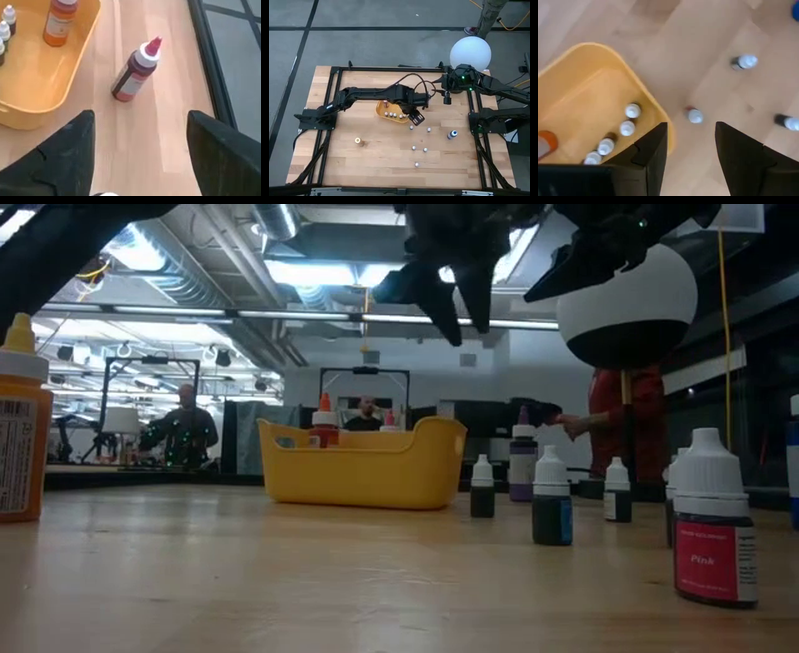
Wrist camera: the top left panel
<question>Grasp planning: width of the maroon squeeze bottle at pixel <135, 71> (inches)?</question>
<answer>About 1.3 in.</answer>
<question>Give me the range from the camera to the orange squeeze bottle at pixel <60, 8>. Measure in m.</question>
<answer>About 0.369 m.</answer>
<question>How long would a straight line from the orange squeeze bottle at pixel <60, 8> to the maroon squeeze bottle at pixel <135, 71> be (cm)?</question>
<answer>About 12.1 cm.</answer>
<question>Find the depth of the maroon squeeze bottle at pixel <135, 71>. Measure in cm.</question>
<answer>About 36.2 cm.</answer>
